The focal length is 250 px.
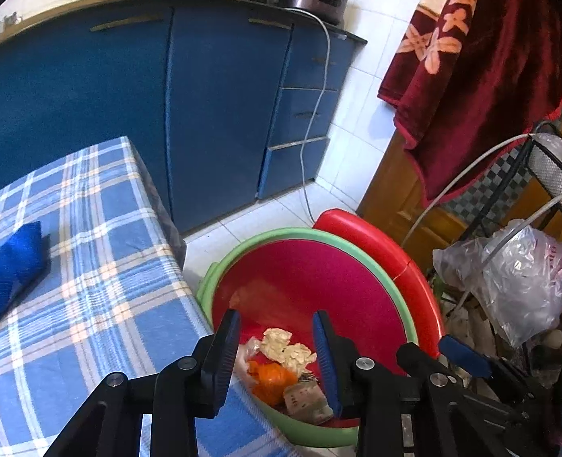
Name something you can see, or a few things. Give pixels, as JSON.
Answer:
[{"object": "basin", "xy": [368, 253]}]

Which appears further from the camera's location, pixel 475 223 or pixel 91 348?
pixel 475 223

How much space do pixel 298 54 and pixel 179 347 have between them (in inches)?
33.09

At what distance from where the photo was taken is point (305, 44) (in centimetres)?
64.8

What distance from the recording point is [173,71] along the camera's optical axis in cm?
45.0

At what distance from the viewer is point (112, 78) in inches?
13.88

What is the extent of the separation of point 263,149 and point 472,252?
747 millimetres

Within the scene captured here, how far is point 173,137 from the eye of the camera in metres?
0.572

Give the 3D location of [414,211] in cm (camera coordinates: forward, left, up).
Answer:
(86.5, -51.8, 7.3)

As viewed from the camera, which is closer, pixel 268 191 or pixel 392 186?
pixel 392 186

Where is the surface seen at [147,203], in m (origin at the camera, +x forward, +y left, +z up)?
(0.206, 0.122, 0.025)

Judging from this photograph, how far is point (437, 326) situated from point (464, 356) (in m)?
0.114

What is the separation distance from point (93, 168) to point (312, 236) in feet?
0.945

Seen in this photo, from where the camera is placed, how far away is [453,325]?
45.8 centimetres

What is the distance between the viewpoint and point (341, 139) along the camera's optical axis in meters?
1.093

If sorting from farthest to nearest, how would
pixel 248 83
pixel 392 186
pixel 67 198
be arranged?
pixel 392 186 > pixel 248 83 > pixel 67 198

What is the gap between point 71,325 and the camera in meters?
0.114

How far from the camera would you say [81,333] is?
11.4cm
